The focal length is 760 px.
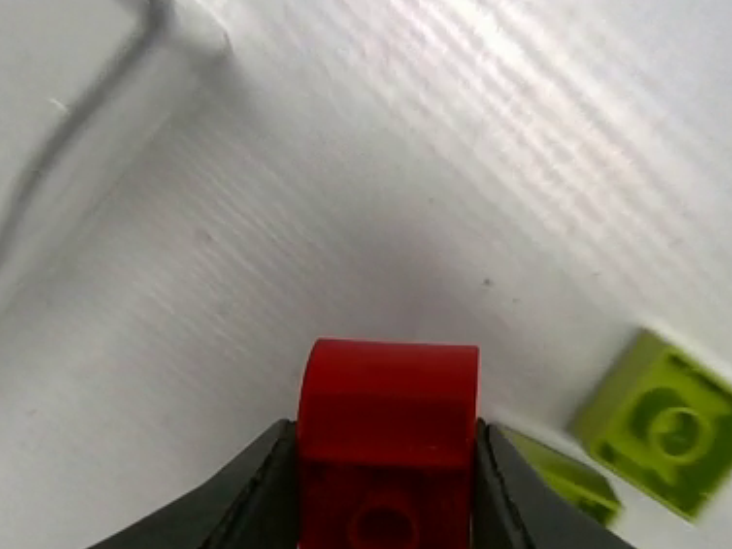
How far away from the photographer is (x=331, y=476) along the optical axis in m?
0.131

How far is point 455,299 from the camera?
0.613ft

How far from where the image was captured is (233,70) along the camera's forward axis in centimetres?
18.5

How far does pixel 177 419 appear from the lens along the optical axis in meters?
0.198

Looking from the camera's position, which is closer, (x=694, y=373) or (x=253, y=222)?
(x=694, y=373)

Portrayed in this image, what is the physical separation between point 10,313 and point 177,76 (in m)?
0.074

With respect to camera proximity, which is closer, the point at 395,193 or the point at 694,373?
the point at 694,373

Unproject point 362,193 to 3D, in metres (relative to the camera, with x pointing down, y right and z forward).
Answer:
(-0.019, -0.001, 0.186)

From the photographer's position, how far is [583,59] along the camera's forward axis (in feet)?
0.579

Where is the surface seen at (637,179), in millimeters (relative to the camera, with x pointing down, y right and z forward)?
(-22, 64, 179)

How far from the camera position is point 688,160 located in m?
0.177

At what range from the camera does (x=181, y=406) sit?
198mm

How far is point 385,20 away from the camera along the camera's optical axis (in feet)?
0.590

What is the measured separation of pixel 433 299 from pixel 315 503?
0.070 m

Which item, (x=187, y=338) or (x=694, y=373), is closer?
(x=694, y=373)

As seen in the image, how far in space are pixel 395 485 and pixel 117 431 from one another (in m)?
0.100

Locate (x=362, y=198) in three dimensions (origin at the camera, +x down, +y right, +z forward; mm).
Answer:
(-18, -1, 186)

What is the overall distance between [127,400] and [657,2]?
0.525ft

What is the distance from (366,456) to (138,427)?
0.306 ft

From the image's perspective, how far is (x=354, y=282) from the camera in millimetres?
189
